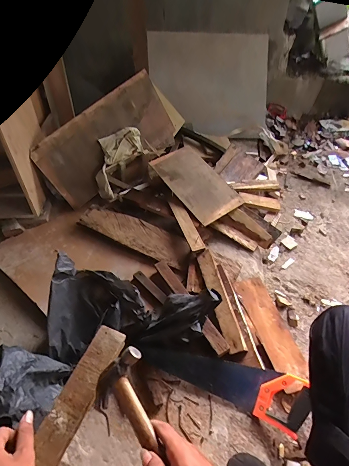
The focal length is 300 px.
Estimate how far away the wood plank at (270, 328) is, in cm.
82.7
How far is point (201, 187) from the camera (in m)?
1.09
